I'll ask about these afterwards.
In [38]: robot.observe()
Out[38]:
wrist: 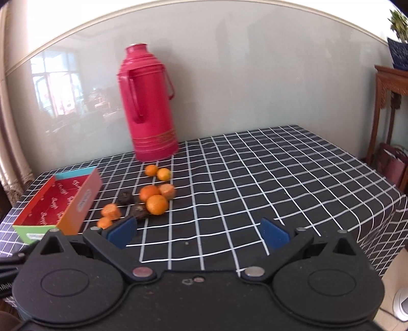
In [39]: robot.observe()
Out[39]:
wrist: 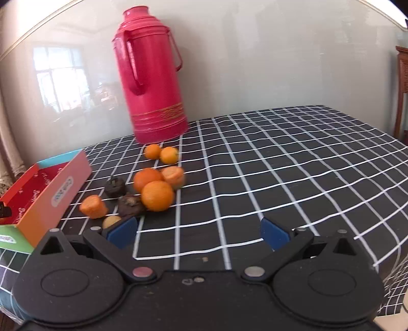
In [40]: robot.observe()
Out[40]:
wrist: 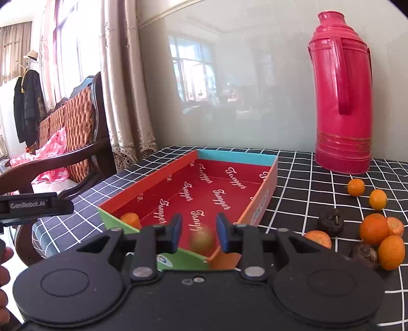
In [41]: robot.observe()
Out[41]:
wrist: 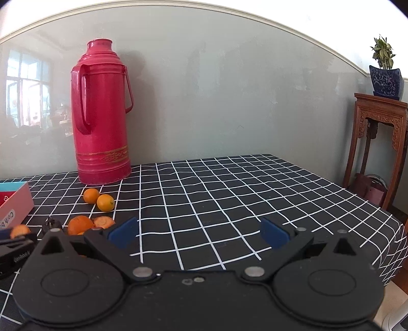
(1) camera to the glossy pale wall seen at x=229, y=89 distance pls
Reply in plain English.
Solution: The glossy pale wall seen at x=229, y=89 sits about 57.5 centimetres away.
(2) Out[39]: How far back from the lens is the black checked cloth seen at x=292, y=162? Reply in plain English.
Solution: About 27.0 centimetres.
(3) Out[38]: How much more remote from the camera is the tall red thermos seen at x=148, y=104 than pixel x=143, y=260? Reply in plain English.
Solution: The gap is 23.5 centimetres.
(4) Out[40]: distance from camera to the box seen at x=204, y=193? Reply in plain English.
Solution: Approximately 32.9 centimetres.
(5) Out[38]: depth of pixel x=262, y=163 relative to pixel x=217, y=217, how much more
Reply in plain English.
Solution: 14.1 centimetres, approximately.
